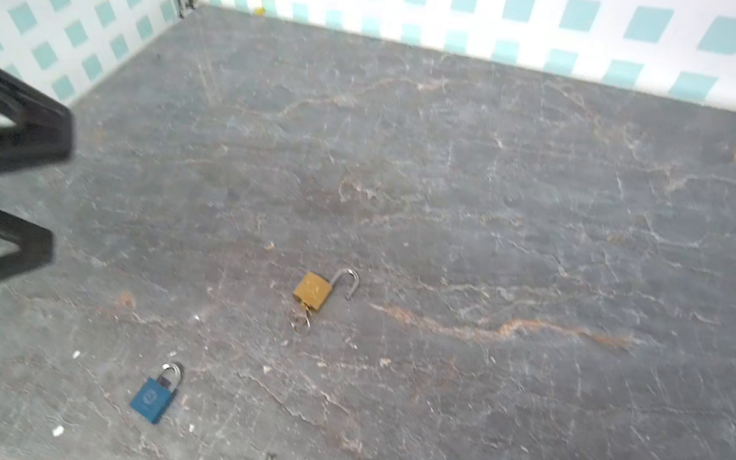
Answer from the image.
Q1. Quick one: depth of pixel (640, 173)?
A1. Around 434 mm

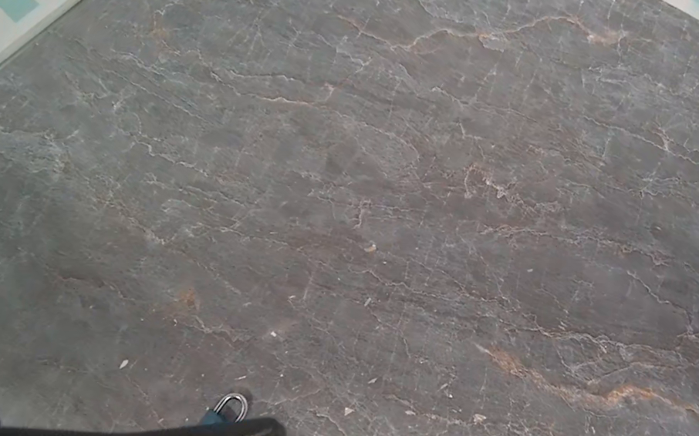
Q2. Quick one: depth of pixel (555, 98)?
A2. Around 415 mm

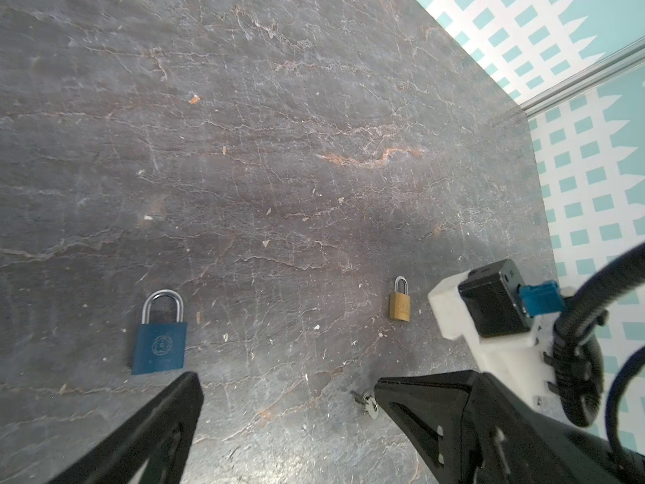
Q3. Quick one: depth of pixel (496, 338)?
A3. Around 143 mm

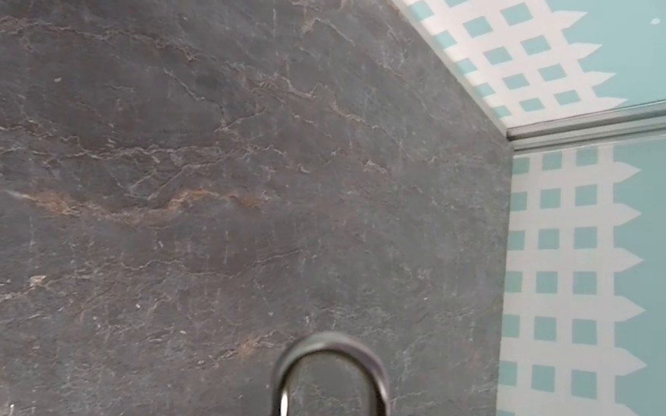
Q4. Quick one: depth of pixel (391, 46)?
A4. Around 547 mm

